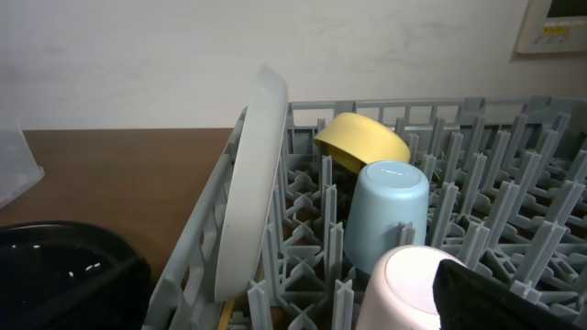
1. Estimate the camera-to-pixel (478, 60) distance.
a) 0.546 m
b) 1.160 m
a
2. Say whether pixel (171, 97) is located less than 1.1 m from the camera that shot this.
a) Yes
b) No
a
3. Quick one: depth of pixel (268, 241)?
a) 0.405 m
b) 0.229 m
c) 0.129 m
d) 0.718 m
b
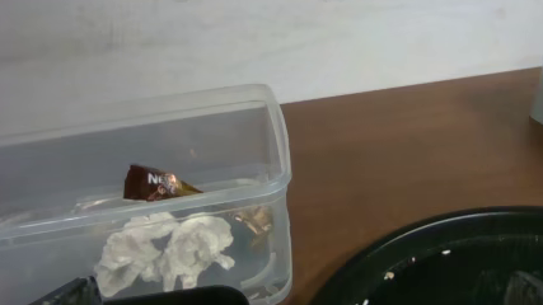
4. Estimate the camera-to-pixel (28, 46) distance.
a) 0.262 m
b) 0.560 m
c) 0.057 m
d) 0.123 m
b
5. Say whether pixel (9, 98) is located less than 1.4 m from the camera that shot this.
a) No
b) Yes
b
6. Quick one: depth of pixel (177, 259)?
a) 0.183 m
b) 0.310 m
b
